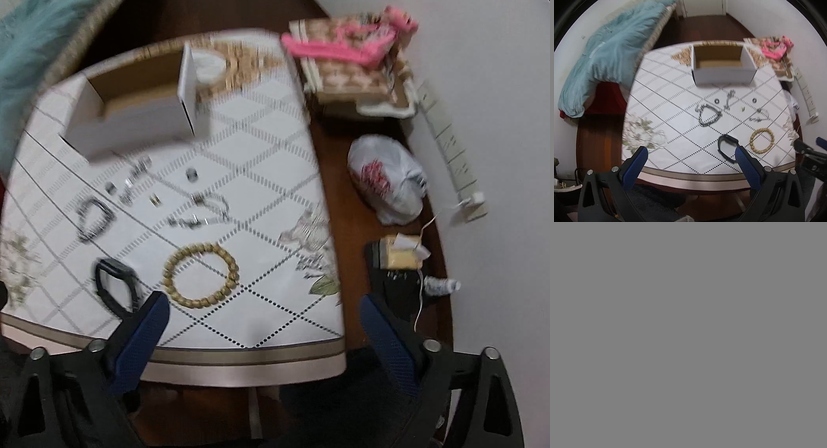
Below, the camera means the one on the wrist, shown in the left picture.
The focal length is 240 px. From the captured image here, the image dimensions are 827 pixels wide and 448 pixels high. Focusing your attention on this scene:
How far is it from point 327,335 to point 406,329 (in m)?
0.180

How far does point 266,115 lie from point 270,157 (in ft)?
0.221

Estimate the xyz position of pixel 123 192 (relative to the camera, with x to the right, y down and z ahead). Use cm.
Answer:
(-19.1, -4.1, 26.4)

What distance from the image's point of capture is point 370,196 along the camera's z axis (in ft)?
2.195

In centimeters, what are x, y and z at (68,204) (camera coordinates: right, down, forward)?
(-29.3, -2.9, 25.3)

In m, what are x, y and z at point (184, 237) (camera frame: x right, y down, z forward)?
(-0.100, 0.015, 0.255)

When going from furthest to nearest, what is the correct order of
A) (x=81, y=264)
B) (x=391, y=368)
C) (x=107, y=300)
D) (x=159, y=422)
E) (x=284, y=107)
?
(x=159, y=422) > (x=284, y=107) > (x=81, y=264) > (x=107, y=300) > (x=391, y=368)

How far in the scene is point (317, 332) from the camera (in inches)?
9.41

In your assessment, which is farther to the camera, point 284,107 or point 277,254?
point 284,107

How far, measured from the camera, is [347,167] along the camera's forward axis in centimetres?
78.8

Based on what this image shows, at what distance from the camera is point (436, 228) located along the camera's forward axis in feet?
2.200

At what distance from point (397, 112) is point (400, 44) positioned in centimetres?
28.7

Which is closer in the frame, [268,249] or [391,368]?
[391,368]

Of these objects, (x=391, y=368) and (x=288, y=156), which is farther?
(x=288, y=156)

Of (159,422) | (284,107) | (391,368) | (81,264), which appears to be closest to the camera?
(391,368)

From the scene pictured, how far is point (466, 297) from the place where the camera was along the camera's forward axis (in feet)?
1.763

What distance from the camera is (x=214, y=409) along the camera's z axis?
1.798 feet

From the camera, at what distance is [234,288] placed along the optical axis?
24.5 centimetres

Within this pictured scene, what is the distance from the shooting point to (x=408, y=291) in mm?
658

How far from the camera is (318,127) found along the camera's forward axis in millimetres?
824

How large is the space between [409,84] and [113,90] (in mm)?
807

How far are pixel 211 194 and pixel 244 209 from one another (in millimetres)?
43

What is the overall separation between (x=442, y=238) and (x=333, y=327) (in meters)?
0.632
